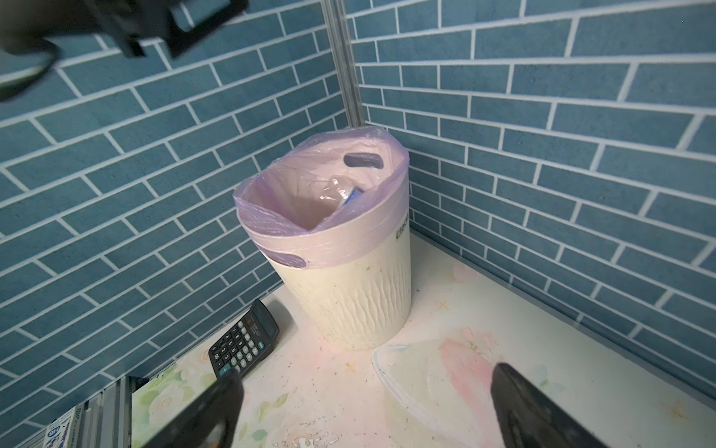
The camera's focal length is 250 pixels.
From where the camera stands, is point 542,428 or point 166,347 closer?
Point 542,428.

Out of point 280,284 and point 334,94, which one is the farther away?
Point 280,284.

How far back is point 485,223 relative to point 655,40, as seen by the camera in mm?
281 mm.

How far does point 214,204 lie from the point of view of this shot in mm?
534 mm.

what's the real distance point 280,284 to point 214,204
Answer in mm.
286 mm.

